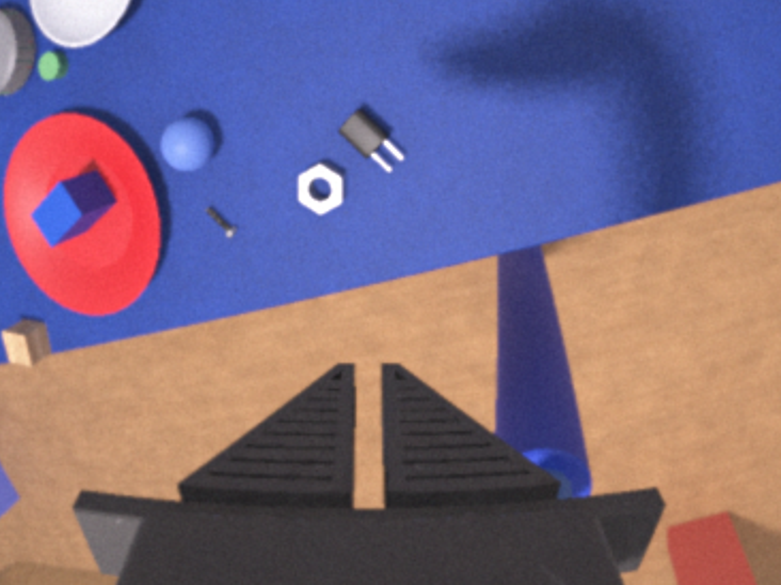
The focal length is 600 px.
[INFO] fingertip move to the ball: 137mm to the left, 1mm up, 305mm forward
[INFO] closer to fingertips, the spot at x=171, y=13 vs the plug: the plug
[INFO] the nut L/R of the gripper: left
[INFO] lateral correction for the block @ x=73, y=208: left
